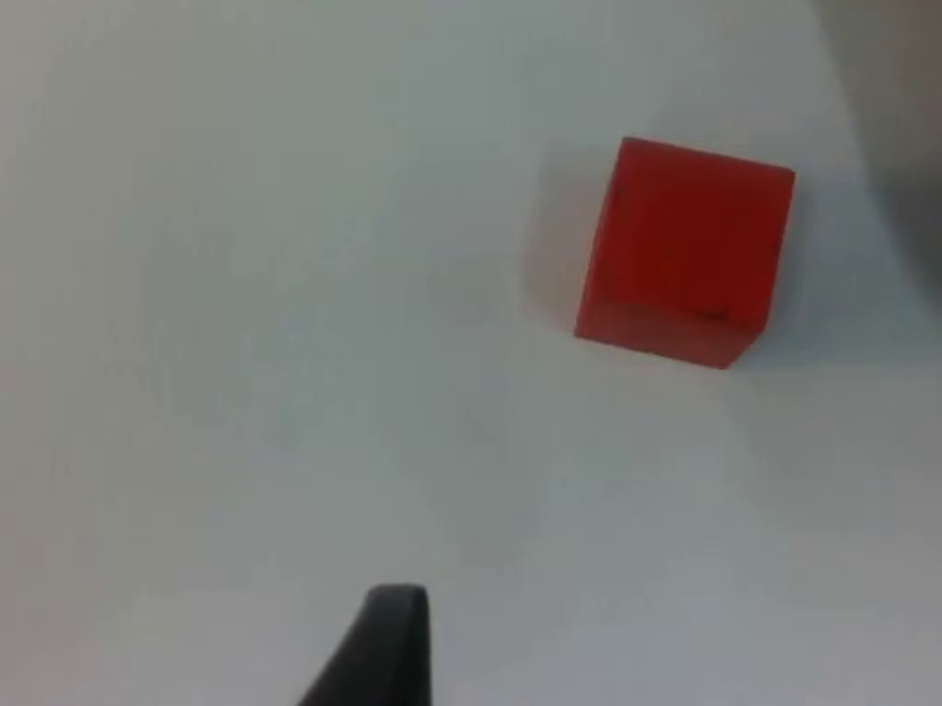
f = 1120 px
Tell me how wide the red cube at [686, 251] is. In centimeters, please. 5.1 centimeters.
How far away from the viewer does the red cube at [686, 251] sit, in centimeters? 31.2 centimeters.
